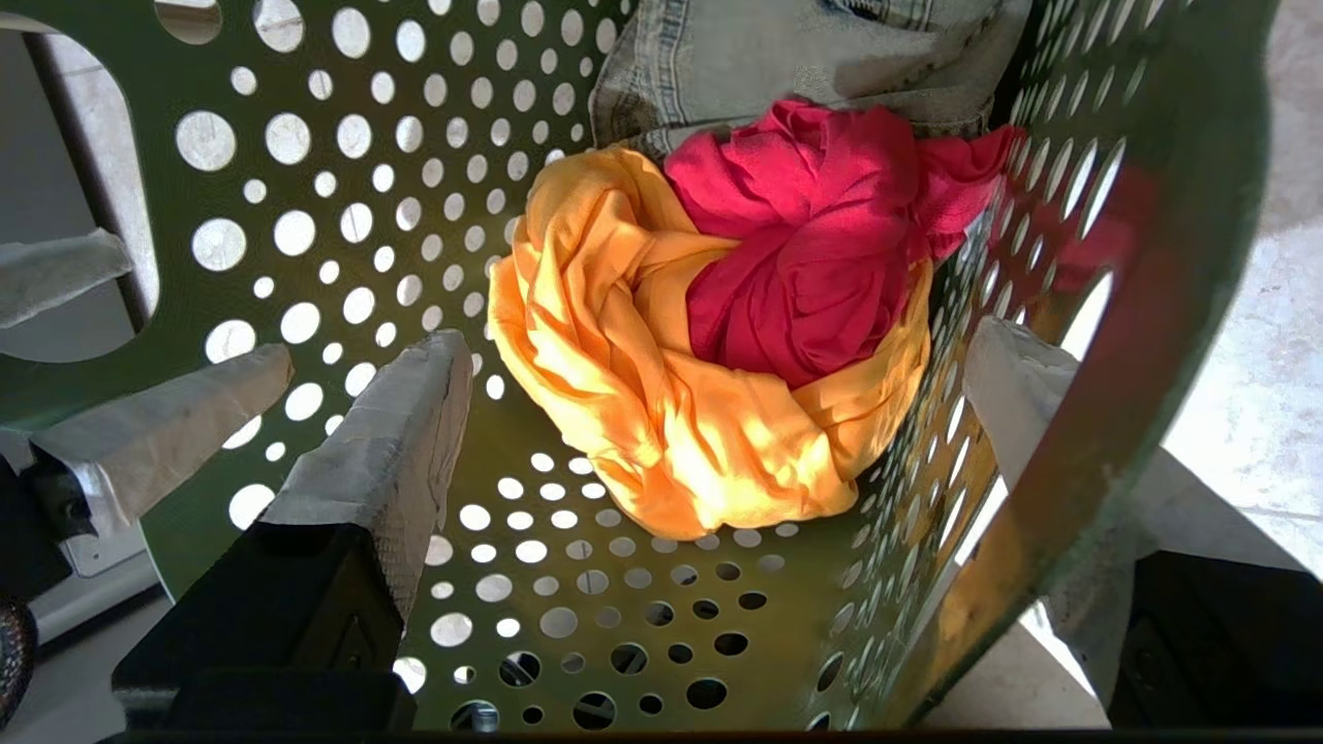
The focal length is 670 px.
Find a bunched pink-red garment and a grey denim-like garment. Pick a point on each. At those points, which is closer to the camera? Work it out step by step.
Bunched pink-red garment: pixel (817, 248), depth: about 29.0 cm
Grey denim-like garment: pixel (744, 52), depth: about 33.9 cm
Depths: 29.0 < 33.9
Closer: bunched pink-red garment
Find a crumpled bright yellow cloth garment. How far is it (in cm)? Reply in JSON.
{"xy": [642, 413], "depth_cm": 33.3}
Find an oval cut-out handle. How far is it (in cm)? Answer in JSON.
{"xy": [83, 206], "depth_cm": 76.7}
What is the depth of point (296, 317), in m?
0.290
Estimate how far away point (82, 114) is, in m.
0.748
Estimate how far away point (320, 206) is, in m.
0.286
